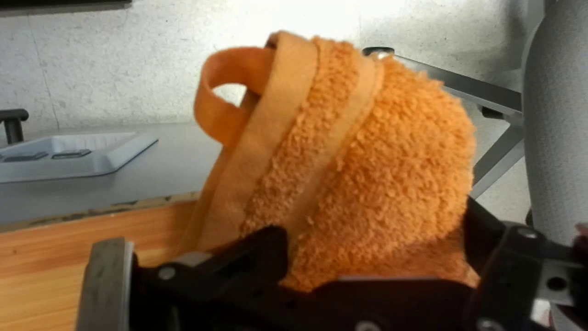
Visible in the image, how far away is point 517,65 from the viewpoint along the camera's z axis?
0.759 metres

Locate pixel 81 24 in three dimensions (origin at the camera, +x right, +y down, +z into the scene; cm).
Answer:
(-37.5, -25.1, 59.9)

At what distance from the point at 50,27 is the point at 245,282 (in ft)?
2.325

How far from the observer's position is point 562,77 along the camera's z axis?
9.05 inches

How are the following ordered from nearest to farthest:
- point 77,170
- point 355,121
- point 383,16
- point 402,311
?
1. point 402,311
2. point 355,121
3. point 77,170
4. point 383,16

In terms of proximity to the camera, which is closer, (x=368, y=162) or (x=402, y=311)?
(x=402, y=311)

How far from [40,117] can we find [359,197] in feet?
2.297

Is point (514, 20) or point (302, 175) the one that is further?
point (514, 20)

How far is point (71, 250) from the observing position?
0.126 metres

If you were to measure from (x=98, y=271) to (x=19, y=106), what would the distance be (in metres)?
0.694

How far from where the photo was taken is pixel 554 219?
10.74 inches

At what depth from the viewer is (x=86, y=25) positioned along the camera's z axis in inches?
23.66

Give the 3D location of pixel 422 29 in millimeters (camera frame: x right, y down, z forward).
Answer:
(267, -281, 696)

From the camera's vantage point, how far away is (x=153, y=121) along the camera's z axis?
0.652 meters

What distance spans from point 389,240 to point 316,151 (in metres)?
0.044

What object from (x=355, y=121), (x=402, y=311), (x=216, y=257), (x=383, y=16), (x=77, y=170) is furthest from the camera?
(x=383, y=16)

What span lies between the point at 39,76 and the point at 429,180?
71.6cm

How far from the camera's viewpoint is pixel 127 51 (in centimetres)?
62.1

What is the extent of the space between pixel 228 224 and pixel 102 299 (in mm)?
54

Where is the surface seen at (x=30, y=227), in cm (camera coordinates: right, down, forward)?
(-9.4, 2.2, 12.1)

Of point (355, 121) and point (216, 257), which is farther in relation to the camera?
point (355, 121)

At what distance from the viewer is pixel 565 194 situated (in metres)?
0.262

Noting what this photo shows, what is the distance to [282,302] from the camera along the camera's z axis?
78mm
